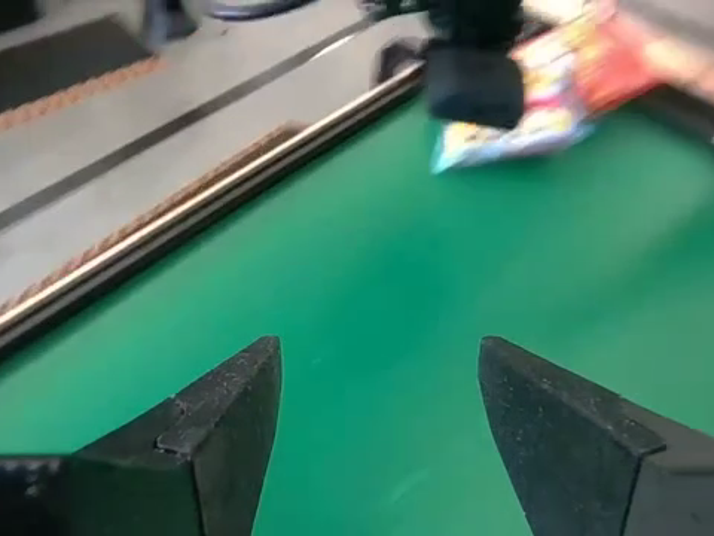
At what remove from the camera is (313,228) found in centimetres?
44.2

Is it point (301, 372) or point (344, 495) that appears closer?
point (344, 495)

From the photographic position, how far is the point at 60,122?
174.5 centimetres

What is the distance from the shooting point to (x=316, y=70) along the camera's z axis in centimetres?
198.6

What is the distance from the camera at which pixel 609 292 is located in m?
0.420

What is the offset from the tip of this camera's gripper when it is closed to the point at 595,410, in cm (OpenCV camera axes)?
(2.9, 0.1, -3.8)

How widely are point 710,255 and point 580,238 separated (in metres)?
0.118

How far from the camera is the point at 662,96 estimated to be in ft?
1.862

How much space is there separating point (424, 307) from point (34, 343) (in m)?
0.311

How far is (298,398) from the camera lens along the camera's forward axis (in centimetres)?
35.1

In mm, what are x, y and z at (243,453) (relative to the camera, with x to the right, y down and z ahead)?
(-19, 30, 78)

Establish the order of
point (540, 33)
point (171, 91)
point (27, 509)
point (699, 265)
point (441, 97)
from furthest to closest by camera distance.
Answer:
point (171, 91) > point (540, 33) > point (699, 265) > point (441, 97) > point (27, 509)

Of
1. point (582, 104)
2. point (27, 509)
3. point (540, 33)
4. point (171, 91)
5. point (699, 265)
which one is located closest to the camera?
point (27, 509)

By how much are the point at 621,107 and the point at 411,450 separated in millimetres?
473

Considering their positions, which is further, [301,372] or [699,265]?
[699,265]

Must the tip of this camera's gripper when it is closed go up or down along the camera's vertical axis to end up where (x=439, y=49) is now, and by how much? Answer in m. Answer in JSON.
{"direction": "up", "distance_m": 0.170}

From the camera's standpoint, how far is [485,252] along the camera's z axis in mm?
437

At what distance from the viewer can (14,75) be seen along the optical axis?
1894 mm

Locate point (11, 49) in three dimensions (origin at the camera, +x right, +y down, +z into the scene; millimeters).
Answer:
(-1480, -933, 1991)

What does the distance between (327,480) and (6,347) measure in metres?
0.260

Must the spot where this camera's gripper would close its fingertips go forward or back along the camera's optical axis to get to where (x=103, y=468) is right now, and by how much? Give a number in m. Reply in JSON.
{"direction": "back", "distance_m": 0.069}

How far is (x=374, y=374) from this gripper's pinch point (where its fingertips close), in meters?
0.263

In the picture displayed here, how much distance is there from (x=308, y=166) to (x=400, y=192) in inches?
3.82

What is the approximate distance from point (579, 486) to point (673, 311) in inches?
16.34

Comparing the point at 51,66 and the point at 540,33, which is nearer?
the point at 540,33

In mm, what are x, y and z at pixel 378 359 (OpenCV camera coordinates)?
(16, 71, 373)

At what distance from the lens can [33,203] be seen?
151.8cm
